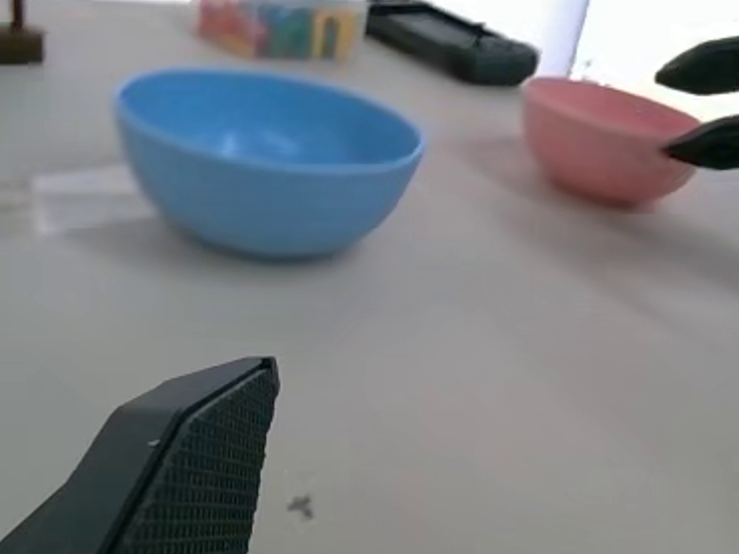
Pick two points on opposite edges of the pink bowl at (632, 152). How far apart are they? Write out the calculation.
Physical size ≈ 11.1 cm
Edges: (523, 122), (694, 170)
Apparent size = √((694 - 523)² + (170 - 122)²) = 178 px
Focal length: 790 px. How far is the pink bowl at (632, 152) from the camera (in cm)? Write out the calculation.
Distance from the camera = focal length × physical size / apparent size = 790 × 11.1 / 178 = 49.3 cm
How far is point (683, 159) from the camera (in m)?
0.444
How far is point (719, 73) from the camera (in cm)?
44.6
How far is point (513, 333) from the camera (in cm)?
33.2
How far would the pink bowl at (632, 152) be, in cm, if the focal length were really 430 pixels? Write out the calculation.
Distance from the camera = focal length × physical size / apparent size = 430 × 11.1 / 178 = 26.8 cm
